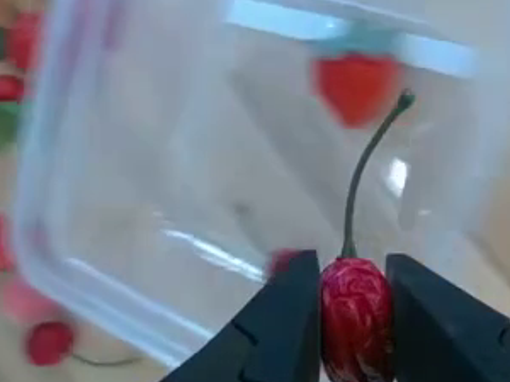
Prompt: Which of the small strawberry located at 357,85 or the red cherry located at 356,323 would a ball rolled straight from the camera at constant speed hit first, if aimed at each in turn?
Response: the red cherry

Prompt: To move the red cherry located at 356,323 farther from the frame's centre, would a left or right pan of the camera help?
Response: left

